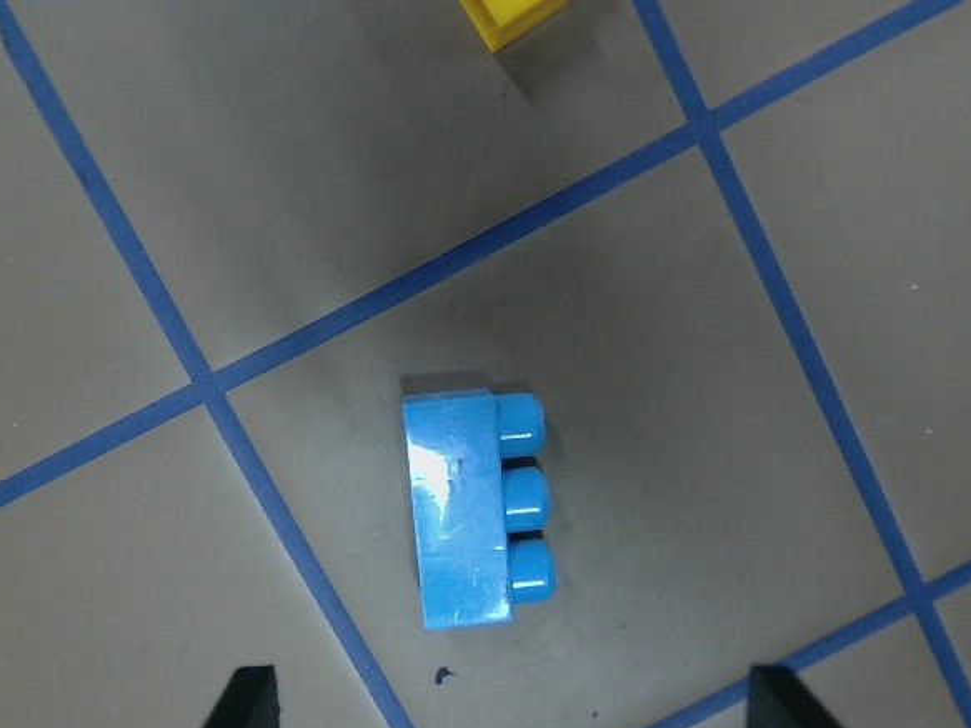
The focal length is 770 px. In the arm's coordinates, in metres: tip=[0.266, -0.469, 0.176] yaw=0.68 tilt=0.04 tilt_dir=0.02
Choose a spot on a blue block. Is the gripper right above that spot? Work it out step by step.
Blue block: pixel (470, 500)
Going straight down, the gripper lands at: (477, 496)
Error right in the picture ≈ -0.003 m
Error up in the picture ≈ -0.002 m
Picture right, in the arm's axes = (cos(yaw), sin(yaw)) = (cos(0.68), sin(0.68)) = (0.778, 0.629)
Picture up, in the arm's axes = (-sin(yaw), cos(yaw)) = (-0.629, 0.778)
Move = error right · picture right + error up · picture up = -0.003 · (0.778, 0.629) + (-0.002) · (-0.629, 0.778) = (-0.001, -0.003) m
Goal = tip + move = (0.266, -0.469) + (-0.001, -0.003) = (0.265, -0.472) m
Length of the move = √((-0.001)² + (-0.003)²) = 0.003 m
Lined up (within 0.02 m)? 0.003 < 0.02, so yes
